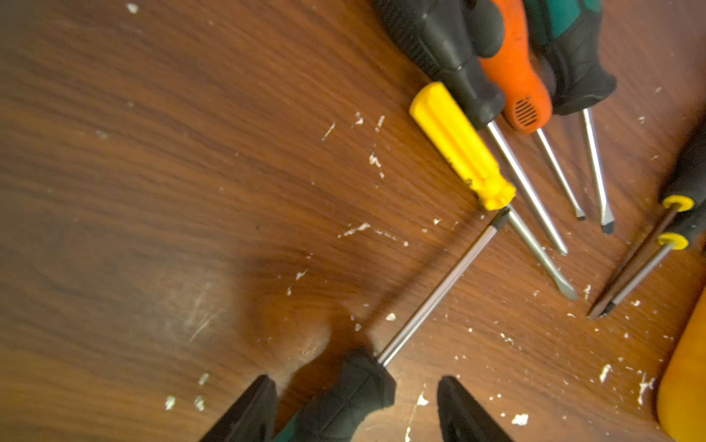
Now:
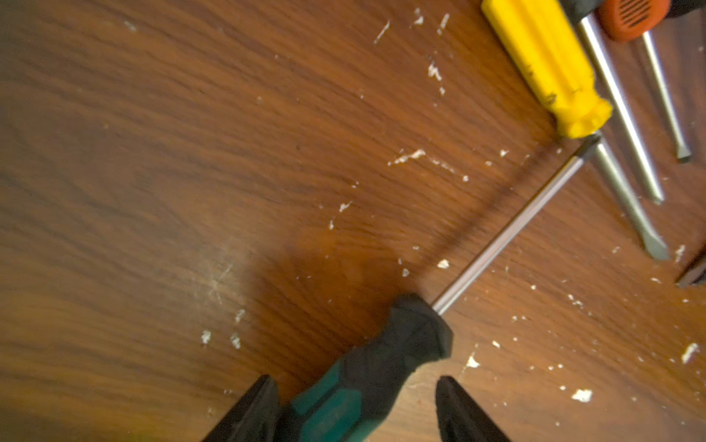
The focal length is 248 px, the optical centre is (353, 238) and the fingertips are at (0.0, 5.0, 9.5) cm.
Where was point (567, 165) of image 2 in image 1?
[485, 232]
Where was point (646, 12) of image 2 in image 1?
[535, 117]
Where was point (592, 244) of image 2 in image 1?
[517, 290]
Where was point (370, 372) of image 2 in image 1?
[322, 425]
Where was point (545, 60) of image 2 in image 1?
[460, 156]
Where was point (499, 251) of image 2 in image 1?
[437, 303]
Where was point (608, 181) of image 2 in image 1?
[523, 240]
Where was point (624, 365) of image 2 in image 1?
[553, 389]
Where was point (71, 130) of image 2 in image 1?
[40, 224]
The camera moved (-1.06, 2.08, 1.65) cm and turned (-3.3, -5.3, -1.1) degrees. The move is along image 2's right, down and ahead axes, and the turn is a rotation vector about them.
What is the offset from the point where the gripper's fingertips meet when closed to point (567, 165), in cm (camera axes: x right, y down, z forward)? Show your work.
Match in image 1: (485, 232)
Lens distortion: small
With the camera's turn undone = (485, 232) rotated by (3.3, 5.3, 1.1) degrees = (517, 220)
Parallax in y = 220 - 165 = 55 px
Pixels from centre = 220 - 238 = -18 px
Depth = (focal length * move down - pixels from centre * move ahead) / parallax = (248 * 2.08 - (-18) * 1.65) / 55 = (515.84 - (-29.7)) / 55 = 545.54 / 55 = 9.9 cm
Right of the camera = (x - centre x) * depth / focal length = (567 - 353) * 9.9 / 248 = 8.5 cm
Down from the camera = (y - centre y) * depth / focal length = (165 - 238) * 9.9 / 248 = -2.9 cm
From the fingertips = (right, down, depth) - fingertips = (8.5, -2.9, 9.9) - (0.0, 5.0, 9.5) = (8.5, -7.9, 0.4) cm
Between the fingers? no
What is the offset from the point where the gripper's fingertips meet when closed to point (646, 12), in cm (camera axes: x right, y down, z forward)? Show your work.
Match in image 1: (535, 117)
Lens distortion: small
With the camera's turn undone = (535, 117) rotated by (3.3, 5.3, 1.1) degrees = (583, 92)
Parallax in y = 92 - 12 = 80 px
Pixels from centre = 92 - 238 = -146 px
Depth = (focal length * move down - pixels from centre * move ahead) / parallax = (248 * 2.08 - (-146) * 1.65) / 80 = (515.84 - (-240.9)) / 80 = 756.74 / 80 = 9.5 cm
Right of the camera ≈ 11.1 cm
Down from the camera ≈ -8.1 cm
From the fingertips = (right, down, depth) - fingertips = (11.1, -8.1, 9.5) - (0.0, 5.0, 9.5) = (11.1, -13.1, 0.0) cm
Between the fingers? no
